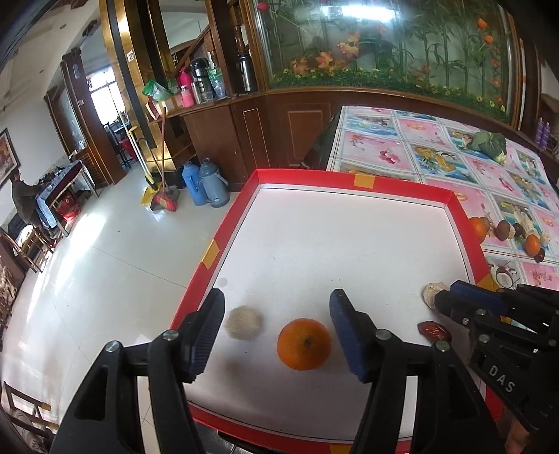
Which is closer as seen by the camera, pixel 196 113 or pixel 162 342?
pixel 162 342

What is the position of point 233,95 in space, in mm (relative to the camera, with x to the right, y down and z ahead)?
(-297, -946, 1205)

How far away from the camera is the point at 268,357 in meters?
0.14

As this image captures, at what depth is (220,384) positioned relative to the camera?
0.405 feet

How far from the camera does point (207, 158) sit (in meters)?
1.50

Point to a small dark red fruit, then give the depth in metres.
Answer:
(433,330), 0.118 metres

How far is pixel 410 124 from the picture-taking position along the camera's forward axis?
0.42m

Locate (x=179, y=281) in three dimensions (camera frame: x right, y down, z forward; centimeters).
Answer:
(-58.2, 26.6, 116.5)

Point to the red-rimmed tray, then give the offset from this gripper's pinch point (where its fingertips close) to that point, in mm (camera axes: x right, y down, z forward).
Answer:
[349, 182], offset (85, -99, 108)

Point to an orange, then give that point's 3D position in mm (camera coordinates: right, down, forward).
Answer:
[304, 344], at (15, 61, 111)

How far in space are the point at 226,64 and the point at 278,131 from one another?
614mm

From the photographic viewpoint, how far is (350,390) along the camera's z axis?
0.11m

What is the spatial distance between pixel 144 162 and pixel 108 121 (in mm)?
1805

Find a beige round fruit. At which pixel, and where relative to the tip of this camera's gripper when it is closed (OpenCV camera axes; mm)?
[243, 321], offset (-25, 29, 20)

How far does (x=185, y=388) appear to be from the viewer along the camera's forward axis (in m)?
0.12

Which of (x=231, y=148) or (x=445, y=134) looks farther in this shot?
(x=231, y=148)

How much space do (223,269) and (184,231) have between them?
142.4cm

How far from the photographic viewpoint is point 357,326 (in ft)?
0.25

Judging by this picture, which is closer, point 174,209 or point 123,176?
point 174,209

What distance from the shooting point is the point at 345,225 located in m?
0.21

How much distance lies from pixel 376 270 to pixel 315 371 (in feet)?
0.33
